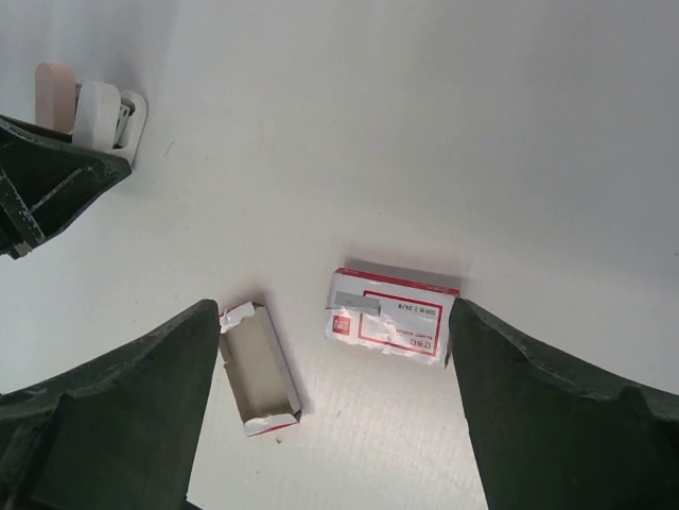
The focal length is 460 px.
the depth at the slide-out tray at (259, 370)?
28.5 cm
depth from camera for the carton at (390, 311)
23.7 cm
Tell me the distance between the camera and the point at (410, 334).
23.4 cm
Tell me the distance between the camera and the point at (347, 281).
24.6 cm
i need the depth for the point at (45, 271)
36.7 cm
Report the point-to-point distance between the slide-out tray at (259, 370) and the carton at (390, 311).
10.0 cm
How far does the camera sit from the point at (504, 420)?
10.1 cm
